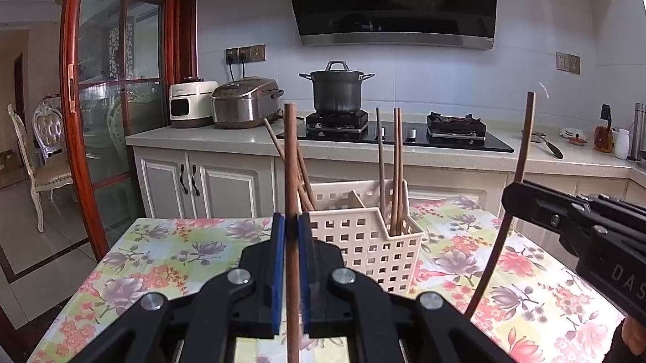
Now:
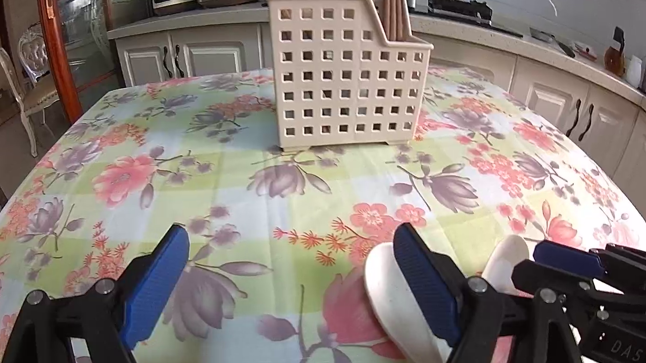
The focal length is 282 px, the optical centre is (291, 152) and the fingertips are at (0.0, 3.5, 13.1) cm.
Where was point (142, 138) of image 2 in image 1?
[184, 286]
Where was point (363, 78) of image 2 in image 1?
[370, 263]
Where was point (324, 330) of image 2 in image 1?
out of view
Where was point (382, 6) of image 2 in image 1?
[388, 190]
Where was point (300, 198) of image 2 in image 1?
[321, 350]
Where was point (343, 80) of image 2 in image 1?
[354, 266]
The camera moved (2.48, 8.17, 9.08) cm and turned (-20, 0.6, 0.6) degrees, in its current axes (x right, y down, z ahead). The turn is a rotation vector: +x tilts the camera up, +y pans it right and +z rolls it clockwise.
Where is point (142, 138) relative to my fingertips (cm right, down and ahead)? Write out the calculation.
Match in image 1: (184, 286)
Lens distortion: significant, but it mostly cancels in the depth
With the camera's turn undone = (184, 286) rotated by (20, -0.6, -0.6) degrees = (192, 180)
Disparity in x = 192 - 142 = 50 px
Pixels from centre = 192 - 291 = -99 px
Depth = (focal length * move right - pixels from centre * move ahead) / disparity = (282 * 2.48 - (-99) * 9.08) / 50 = (699.36 - (-898.92)) / 50 = 1598.28 / 50 = 32.0 cm
Right of the camera ≈ -18.9 cm
Down from the camera ≈ -1.8 cm
Offset = (right, down, depth) - fingertips = (-18.9, -1.8, 32.0) - (0.0, 3.5, 13.1) = (-18.9, -5.3, 18.9) cm
Between the fingers? no
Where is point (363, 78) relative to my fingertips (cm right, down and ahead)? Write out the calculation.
Match in image 1: (370, 263)
Lens distortion: too large to triangulate
Depth ≈ 23.8 cm
Right of the camera ≈ 6.4 cm
Down from the camera ≈ -6.6 cm
Offset = (right, down, depth) - fingertips = (6.4, -6.6, 23.8) - (0.0, 3.5, 13.1) = (6.4, -10.1, 10.7) cm
Between the fingers? no
